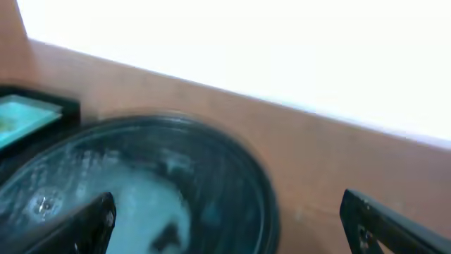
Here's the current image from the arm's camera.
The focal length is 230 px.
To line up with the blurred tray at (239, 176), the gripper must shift right.
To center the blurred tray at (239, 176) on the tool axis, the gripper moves 0.9 in to the right and 5.3 in down.
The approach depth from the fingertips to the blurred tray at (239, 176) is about 8.0 in.
